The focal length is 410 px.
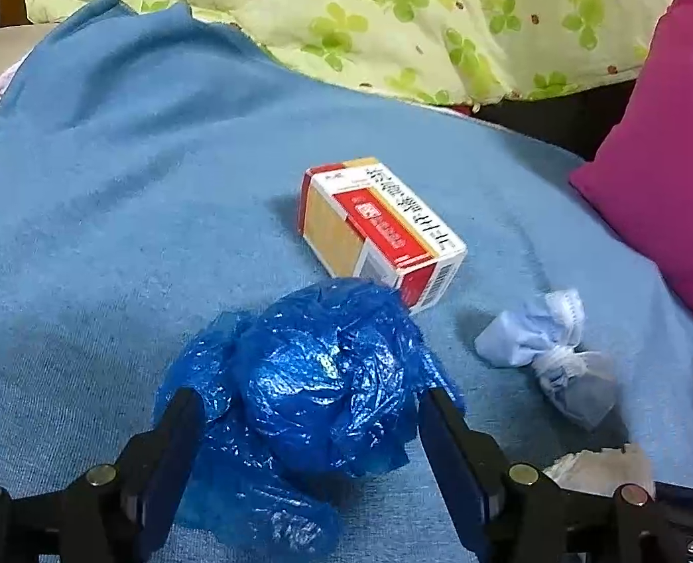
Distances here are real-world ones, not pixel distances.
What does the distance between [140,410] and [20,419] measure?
5.5 cm

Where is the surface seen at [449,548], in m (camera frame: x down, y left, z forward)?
(0.102, -0.043, 0.129)

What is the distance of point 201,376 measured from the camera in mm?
116

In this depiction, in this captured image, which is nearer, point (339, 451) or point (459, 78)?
point (339, 451)

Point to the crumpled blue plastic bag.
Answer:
(328,371)

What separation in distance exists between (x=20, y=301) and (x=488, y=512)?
215 mm

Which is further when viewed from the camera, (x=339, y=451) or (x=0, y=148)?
(x=0, y=148)

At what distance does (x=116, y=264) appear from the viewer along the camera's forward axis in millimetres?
191

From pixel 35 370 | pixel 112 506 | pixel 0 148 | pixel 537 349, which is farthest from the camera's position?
pixel 0 148

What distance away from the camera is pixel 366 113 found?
1.464 ft

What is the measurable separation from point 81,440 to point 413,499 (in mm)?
133

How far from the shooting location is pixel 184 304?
18.6 cm

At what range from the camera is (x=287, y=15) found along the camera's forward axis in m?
0.543

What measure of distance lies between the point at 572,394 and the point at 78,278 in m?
0.258

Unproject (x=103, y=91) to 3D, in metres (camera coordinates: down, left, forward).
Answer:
(-0.192, 0.235, 0.318)

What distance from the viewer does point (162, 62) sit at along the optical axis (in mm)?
351

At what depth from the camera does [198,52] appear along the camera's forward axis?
37.6cm

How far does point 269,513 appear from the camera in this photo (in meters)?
0.103
